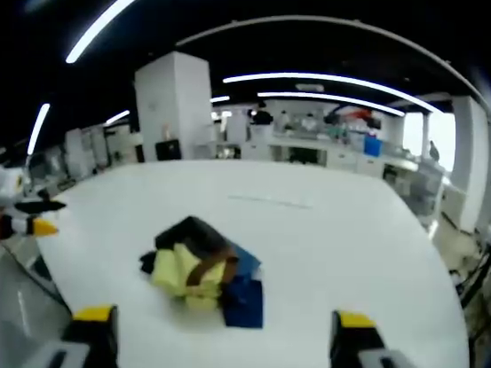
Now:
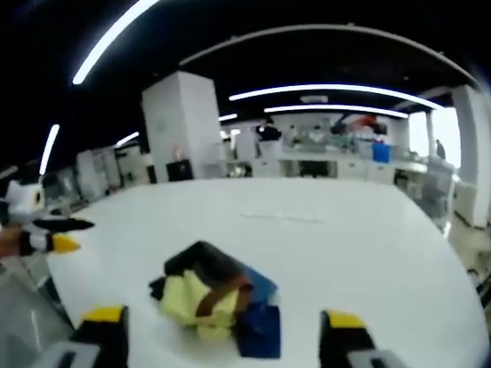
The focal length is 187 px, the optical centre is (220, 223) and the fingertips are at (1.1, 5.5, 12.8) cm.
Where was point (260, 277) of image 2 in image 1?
[245, 253]
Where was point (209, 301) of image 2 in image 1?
[198, 272]
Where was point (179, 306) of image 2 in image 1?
[170, 277]
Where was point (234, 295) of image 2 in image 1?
[222, 266]
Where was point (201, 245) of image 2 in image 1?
[192, 220]
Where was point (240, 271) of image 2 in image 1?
[228, 245]
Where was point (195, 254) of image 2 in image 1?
[186, 228]
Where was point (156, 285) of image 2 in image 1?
[147, 259]
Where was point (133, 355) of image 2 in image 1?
[123, 329]
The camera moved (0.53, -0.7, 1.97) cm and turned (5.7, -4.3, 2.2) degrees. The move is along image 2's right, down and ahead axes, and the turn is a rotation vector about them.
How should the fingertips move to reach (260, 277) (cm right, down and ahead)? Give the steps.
In image 1: (245, 253)
Lens distortion: small
With the camera's turn undone = (245, 253) rotated by (-5.7, 4.3, -2.2) degrees = (262, 272)
Disparity in y = 272 - 277 = -5 px, too small to triangulate
Estimated depth ≈ 31.5 cm
Right of the camera ≈ 7.1 cm
Down from the camera ≈ 9.7 cm
Offset = (right, down, depth) - fingertips = (7.1, 9.7, 31.5) - (1.1, 5.5, 12.8) = (6.0, 4.2, 18.7) cm
Between the fingers? no
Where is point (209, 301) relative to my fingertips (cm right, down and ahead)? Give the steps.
In image 1: (198, 272)
Lens distortion: small
With the camera's turn undone = (198, 272) rotated by (-5.7, 4.3, -2.2) degrees = (214, 293)
Disparity in y = 293 - 301 = -8 px, too small to triangulate
Estimated depth ≈ 21.1 cm
Right of the camera ≈ -1.2 cm
Down from the camera ≈ 9.5 cm
Offset = (right, down, depth) - fingertips = (-1.2, 9.5, 21.1) - (1.1, 5.5, 12.8) = (-2.3, 4.0, 8.3) cm
Between the fingers? no
